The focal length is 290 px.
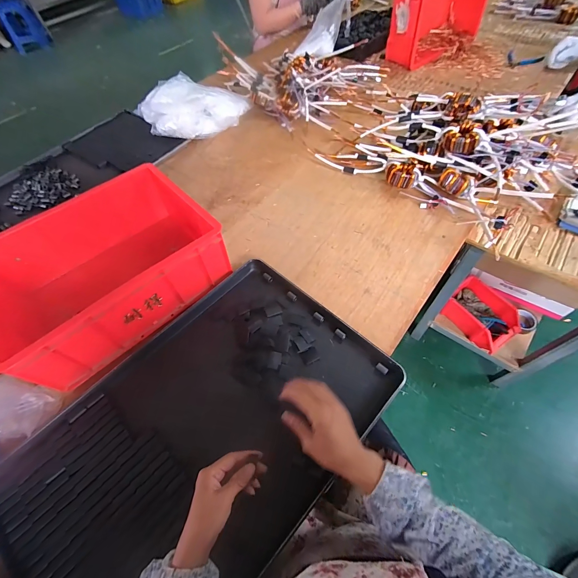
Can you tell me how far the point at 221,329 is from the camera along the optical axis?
57.9 centimetres

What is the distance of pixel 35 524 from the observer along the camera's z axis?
0.43m

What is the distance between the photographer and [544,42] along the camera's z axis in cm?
122.0

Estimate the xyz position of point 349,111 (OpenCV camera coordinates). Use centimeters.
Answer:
(20.4, -59.3, 98.0)

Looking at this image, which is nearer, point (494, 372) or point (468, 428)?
point (468, 428)

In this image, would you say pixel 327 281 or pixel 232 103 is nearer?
pixel 327 281

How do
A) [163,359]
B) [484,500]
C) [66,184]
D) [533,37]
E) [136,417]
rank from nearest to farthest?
[136,417], [163,359], [66,184], [484,500], [533,37]

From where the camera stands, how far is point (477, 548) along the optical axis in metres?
0.32

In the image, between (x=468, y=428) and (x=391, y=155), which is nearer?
(x=391, y=155)

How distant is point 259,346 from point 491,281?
40.68 inches

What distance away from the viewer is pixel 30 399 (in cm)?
49.7

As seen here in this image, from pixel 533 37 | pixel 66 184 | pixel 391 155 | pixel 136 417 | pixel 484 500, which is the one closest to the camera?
pixel 136 417

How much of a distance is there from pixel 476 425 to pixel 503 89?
124.3 cm

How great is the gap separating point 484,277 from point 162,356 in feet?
3.90

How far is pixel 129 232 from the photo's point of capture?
726 millimetres

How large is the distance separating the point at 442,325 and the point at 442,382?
271 mm

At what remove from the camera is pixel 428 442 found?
1099mm

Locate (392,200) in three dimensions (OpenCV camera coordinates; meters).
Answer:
(0.270, -0.231, 0.766)

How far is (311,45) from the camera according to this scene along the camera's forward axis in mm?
1245

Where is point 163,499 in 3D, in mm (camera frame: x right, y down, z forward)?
(-185, 312, 434)

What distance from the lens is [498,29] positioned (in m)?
1.31

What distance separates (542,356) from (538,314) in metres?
0.22

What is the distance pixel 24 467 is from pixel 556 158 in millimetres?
1259
